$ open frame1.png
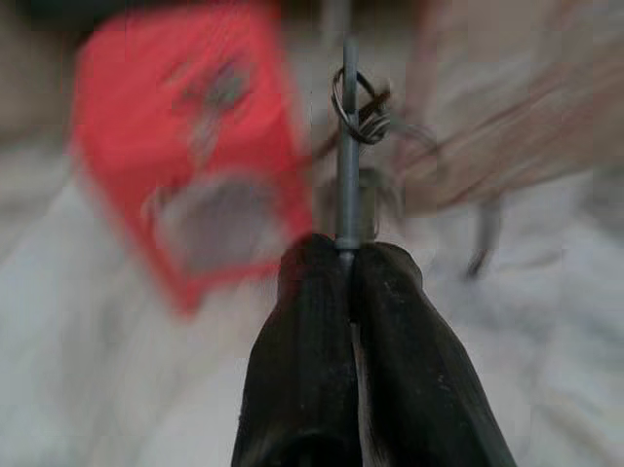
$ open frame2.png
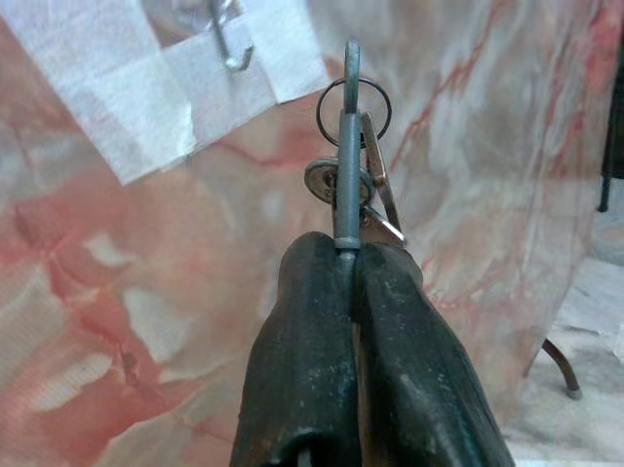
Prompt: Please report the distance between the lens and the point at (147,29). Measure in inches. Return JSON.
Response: {"estimate_in": 4.9}

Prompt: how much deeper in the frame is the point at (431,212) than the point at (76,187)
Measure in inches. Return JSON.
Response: {"estimate_in": 6.2}

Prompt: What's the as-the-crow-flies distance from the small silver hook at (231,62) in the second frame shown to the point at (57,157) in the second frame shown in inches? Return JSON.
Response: {"estimate_in": 2.7}

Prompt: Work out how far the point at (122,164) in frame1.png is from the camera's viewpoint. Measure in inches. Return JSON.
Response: {"estimate_in": 18.7}

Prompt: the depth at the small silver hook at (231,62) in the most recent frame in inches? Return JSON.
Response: {"estimate_in": 5.7}

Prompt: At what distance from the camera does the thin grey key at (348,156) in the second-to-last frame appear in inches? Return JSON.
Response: {"estimate_in": 4.0}

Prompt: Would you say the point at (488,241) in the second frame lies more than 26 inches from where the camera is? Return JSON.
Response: {"estimate": false}

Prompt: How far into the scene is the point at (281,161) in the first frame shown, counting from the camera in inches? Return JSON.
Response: {"estimate_in": 20.2}

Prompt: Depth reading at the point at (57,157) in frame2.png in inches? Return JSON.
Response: {"estimate_in": 4.6}

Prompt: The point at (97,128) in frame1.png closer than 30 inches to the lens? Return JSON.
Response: {"estimate": true}

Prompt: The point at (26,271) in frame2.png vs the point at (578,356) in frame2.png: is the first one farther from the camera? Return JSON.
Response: {"estimate": false}

